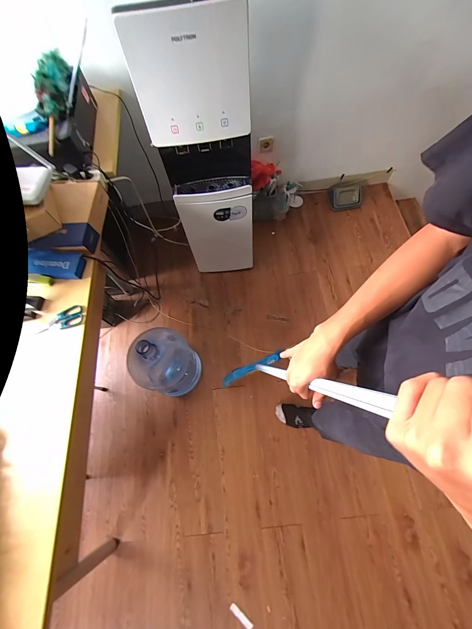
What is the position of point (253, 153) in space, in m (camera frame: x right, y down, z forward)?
(0.099, -0.912, 1.536)

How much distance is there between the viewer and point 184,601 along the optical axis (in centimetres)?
107.1

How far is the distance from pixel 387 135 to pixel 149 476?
2.128m

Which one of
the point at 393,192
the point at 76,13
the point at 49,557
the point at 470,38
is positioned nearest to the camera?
the point at 49,557

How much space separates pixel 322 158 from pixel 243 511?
1885 mm

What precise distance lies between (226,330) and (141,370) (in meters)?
0.532

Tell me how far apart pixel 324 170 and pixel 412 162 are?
1.622ft

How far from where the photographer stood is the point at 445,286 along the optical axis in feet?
0.971

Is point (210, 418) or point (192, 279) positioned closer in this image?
point (210, 418)

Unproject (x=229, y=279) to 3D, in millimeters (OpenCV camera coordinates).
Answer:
(-40, -211, 1627)

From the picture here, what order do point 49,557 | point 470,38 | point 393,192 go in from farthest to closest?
1. point 393,192
2. point 470,38
3. point 49,557

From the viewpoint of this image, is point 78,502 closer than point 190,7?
No

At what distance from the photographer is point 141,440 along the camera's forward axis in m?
1.305

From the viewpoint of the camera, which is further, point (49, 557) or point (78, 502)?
point (78, 502)

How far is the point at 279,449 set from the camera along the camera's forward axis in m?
1.260

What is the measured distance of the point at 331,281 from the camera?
1565 millimetres

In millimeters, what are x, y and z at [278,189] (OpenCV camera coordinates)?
(253, -754, 1629)

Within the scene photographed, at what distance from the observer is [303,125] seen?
1382mm

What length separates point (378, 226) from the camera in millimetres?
1705

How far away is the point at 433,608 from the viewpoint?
1.025m

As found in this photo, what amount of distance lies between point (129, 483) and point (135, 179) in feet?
5.014

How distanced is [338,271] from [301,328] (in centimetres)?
43.4

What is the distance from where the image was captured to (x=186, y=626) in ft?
3.398
